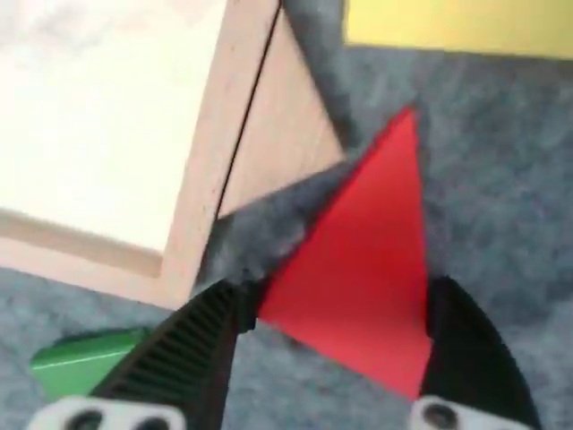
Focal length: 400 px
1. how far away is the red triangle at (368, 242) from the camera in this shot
10.2 centimeters
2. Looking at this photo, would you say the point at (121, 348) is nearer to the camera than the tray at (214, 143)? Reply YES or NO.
NO
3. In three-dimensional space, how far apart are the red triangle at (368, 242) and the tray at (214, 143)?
4.5 centimeters
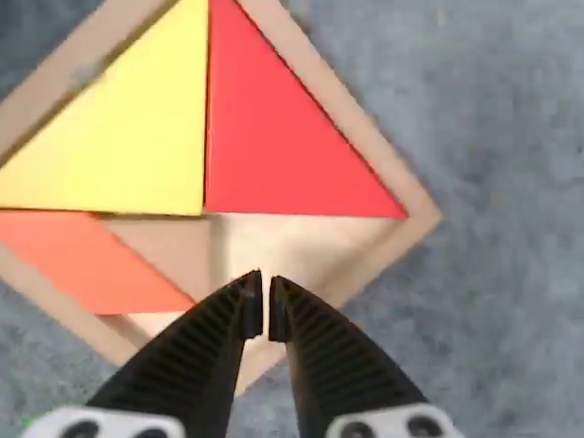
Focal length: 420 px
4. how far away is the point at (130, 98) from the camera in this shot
12.4 centimeters
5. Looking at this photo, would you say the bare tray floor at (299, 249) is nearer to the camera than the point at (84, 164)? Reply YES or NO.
NO
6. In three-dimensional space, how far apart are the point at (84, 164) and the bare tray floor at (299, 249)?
7.4 centimeters
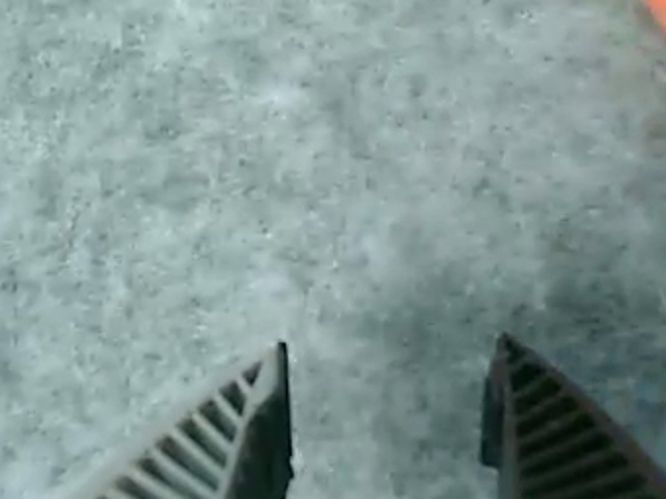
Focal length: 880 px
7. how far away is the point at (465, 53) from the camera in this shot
15.6 centimeters
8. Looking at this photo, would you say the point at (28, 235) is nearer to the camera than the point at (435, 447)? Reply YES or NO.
NO
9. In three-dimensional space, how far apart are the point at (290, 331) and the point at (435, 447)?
3.2 centimeters
